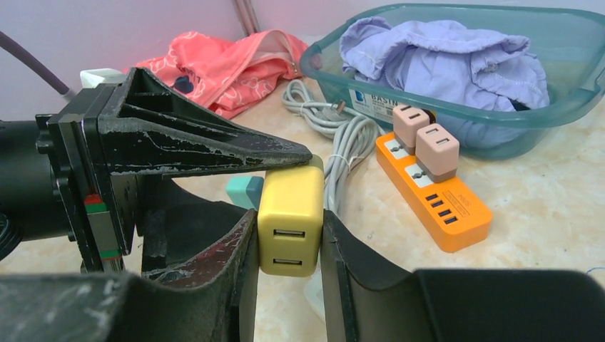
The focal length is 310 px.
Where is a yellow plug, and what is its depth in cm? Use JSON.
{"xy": [290, 210], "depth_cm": 12.0}
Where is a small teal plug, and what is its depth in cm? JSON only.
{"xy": [245, 187], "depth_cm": 36.7}
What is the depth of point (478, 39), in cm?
37.9
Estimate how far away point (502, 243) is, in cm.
28.8
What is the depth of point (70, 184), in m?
0.109
